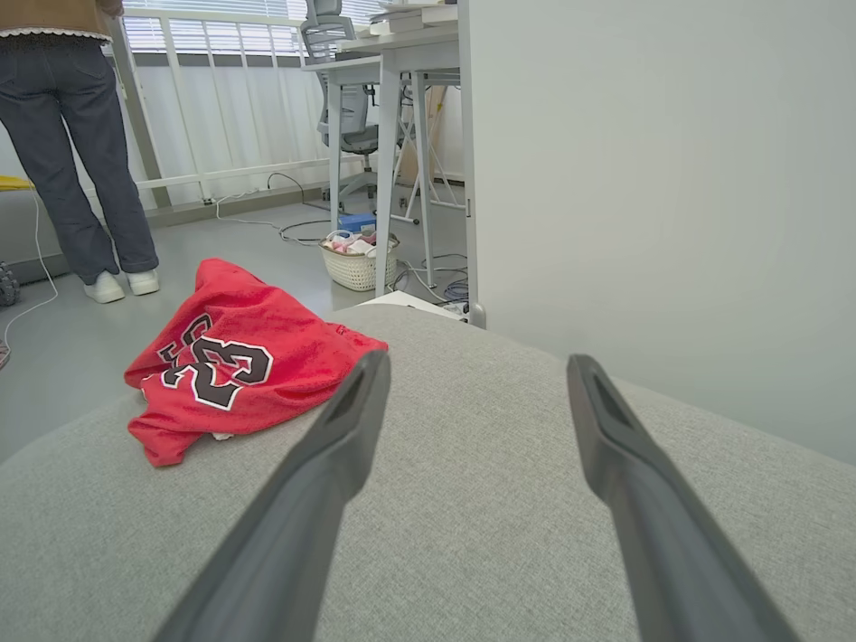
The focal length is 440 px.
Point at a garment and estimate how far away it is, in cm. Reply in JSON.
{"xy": [47, 73], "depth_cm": 126.7}
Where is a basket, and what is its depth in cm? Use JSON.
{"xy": [348, 265], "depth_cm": 159.3}
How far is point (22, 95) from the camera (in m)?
1.264
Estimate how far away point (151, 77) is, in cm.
239.1
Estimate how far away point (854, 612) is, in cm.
23.2
